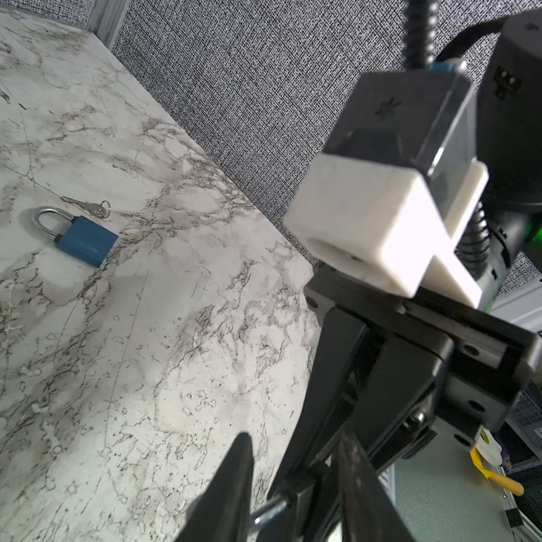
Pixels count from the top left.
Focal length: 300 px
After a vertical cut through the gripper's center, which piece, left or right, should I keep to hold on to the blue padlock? left
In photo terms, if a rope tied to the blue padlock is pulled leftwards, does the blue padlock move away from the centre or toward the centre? away from the centre
